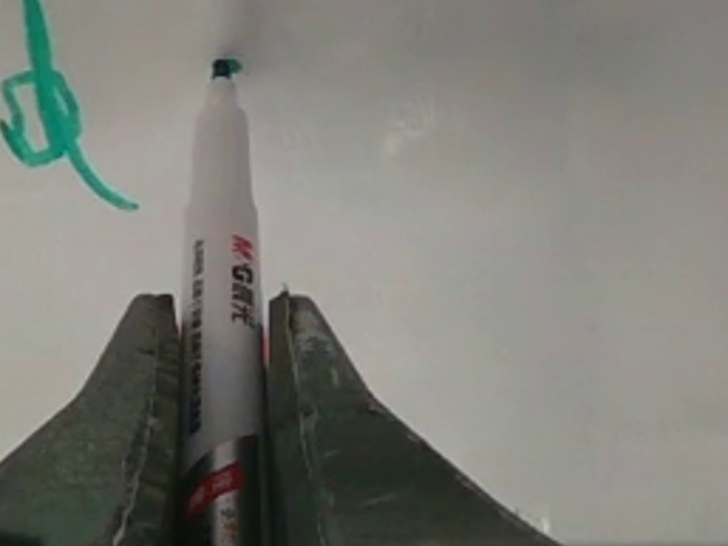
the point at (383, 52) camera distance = 19.1 centimeters.
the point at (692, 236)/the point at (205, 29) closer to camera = The point at (205, 29).
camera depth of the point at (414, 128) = 20.1 centimeters.
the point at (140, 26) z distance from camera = 18.6 centimeters.
